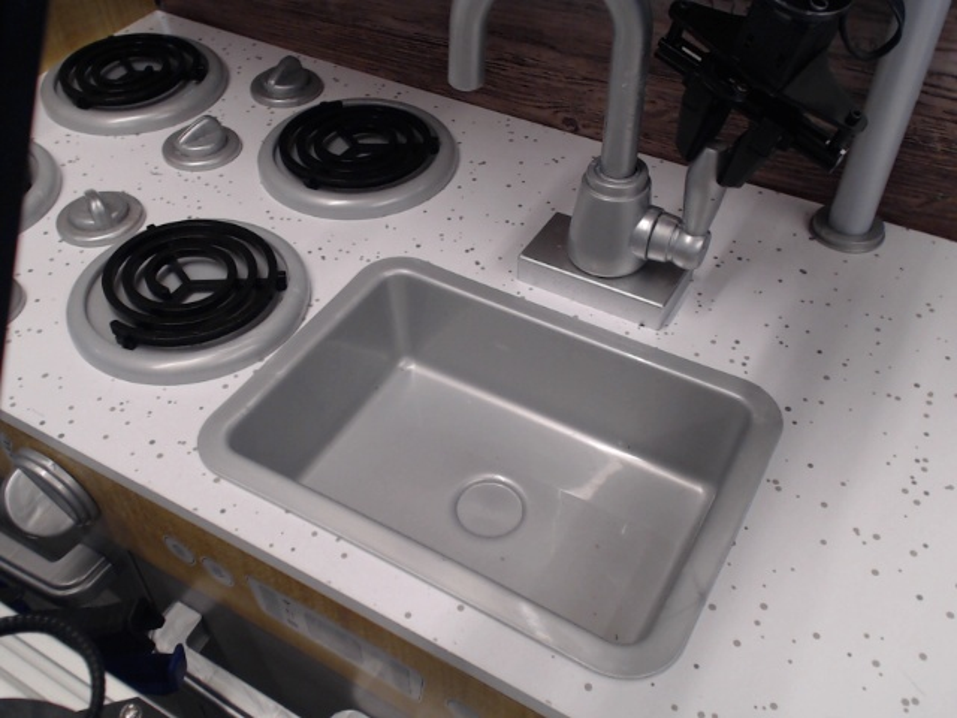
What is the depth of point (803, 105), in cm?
39.6
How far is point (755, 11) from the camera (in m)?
0.38
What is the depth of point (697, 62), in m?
0.43
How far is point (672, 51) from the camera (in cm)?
43.2
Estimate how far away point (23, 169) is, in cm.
14.0
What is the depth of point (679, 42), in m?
0.43
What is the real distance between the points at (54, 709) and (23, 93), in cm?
20.1
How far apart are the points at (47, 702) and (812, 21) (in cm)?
36.3
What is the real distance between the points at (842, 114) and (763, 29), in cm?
5.2
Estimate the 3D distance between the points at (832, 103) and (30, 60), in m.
0.35
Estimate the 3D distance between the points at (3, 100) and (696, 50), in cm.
36.3
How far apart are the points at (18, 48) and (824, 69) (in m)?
0.36
